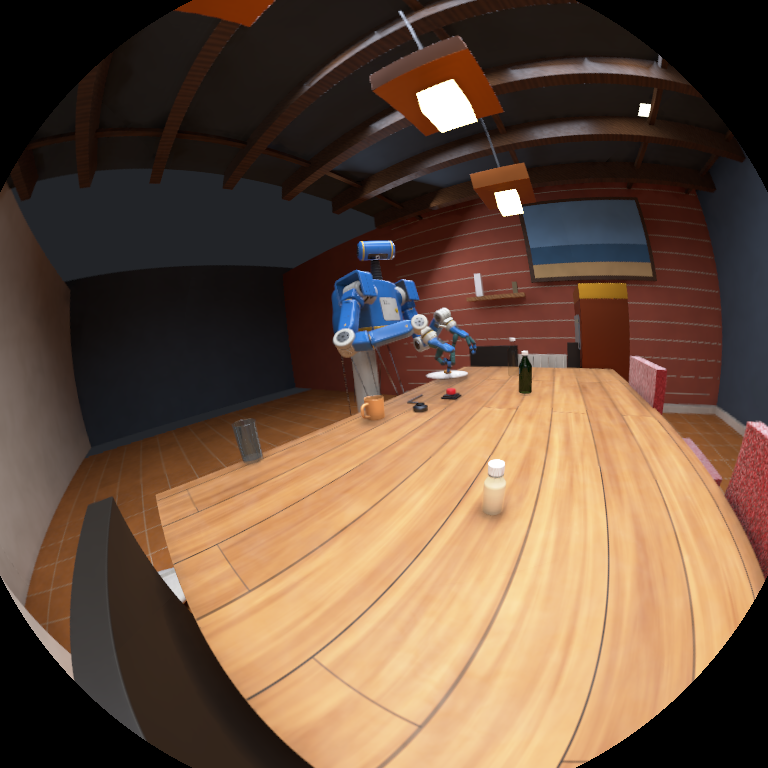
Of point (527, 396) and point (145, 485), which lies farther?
point (145, 485)

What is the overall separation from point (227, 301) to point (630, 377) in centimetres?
643.2

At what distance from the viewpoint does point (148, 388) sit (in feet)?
11.704

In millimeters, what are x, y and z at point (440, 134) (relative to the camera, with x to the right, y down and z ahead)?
(528, -2330, 1572)

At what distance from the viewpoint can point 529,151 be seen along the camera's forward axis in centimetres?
161.6

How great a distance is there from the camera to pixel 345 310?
3.768 ft

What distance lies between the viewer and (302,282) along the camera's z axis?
548.7cm

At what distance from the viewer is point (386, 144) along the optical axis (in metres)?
1.736

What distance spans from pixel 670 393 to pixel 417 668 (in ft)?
12.934

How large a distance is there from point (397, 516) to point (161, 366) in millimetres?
5607

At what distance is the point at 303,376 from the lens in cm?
614.9

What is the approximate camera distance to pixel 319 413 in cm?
385.3

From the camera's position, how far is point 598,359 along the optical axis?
4.217 feet

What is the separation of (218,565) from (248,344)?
19.657 feet

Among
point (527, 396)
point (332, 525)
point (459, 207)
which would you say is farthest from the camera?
point (459, 207)

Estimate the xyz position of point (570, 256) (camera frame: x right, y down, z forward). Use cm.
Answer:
(226.2, -154.7, 229.7)

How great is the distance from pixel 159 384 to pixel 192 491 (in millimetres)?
5177

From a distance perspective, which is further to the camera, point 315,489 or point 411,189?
point 411,189

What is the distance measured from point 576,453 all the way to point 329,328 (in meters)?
5.172

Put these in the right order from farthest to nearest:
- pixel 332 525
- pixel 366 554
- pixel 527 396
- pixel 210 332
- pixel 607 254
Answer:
pixel 210 332, pixel 607 254, pixel 527 396, pixel 332 525, pixel 366 554

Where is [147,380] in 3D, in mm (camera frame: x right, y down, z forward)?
(-4601, -68, 3547)

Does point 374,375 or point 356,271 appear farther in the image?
point 374,375

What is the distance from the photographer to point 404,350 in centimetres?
421.1
